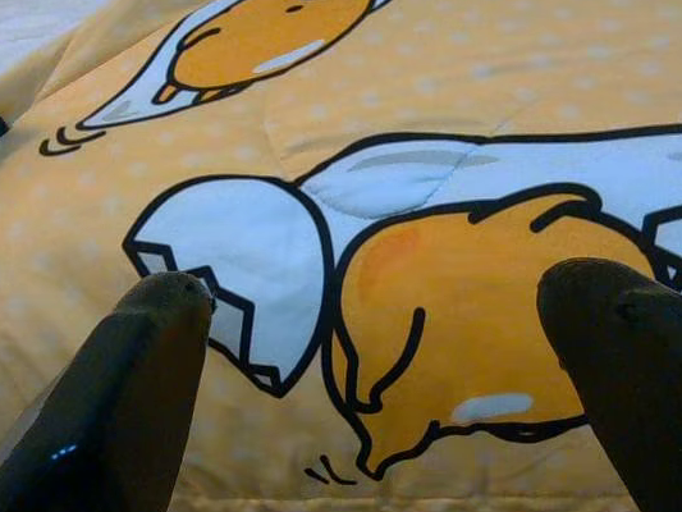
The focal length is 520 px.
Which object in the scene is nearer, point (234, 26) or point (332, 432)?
point (332, 432)

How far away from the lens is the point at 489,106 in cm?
25.9

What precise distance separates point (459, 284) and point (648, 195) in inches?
3.33

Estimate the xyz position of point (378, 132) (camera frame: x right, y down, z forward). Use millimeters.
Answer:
(19, -64, 270)

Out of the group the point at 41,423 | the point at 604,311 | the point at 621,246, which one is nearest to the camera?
the point at 41,423

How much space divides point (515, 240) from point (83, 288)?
21.8 centimetres

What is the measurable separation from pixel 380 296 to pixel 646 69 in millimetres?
167

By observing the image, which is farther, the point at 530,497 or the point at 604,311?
the point at 530,497

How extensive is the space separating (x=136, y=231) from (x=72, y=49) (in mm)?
185

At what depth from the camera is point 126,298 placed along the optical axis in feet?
0.279

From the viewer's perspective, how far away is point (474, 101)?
264 mm

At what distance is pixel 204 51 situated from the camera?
34.8 cm

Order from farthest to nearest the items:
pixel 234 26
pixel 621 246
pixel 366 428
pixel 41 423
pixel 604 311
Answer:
pixel 234 26
pixel 366 428
pixel 621 246
pixel 604 311
pixel 41 423

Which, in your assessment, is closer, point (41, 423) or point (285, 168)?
point (41, 423)

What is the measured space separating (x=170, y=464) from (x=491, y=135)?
0.215 metres

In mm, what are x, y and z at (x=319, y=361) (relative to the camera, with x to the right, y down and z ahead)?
(-10, 49, 240)

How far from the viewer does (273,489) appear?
0.280 m

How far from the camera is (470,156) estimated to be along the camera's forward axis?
0.245 metres

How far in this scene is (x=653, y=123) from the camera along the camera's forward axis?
8.92 inches

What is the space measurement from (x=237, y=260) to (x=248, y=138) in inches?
3.02

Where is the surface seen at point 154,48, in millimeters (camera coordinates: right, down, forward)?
(-131, -146, 363)

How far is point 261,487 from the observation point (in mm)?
280

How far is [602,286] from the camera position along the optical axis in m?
0.085
